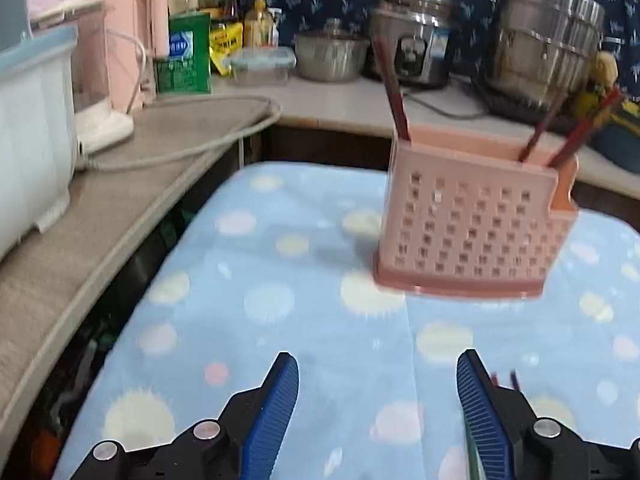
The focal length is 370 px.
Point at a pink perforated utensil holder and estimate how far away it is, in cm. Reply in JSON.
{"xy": [475, 222], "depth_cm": 31.1}
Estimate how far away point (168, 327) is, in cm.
28.2
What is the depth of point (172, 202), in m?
0.34
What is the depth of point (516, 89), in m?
0.77
